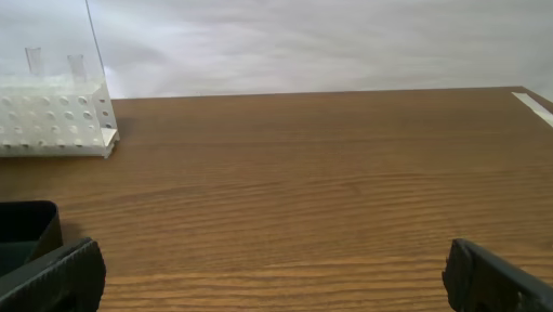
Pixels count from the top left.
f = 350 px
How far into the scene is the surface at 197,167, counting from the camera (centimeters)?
43.4 centimeters

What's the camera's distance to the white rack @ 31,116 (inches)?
16.5 inches

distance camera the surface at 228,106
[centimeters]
57.9 centimeters

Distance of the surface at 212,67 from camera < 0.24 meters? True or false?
false

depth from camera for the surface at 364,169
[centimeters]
43.8 centimeters

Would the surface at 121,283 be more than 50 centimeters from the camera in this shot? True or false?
false

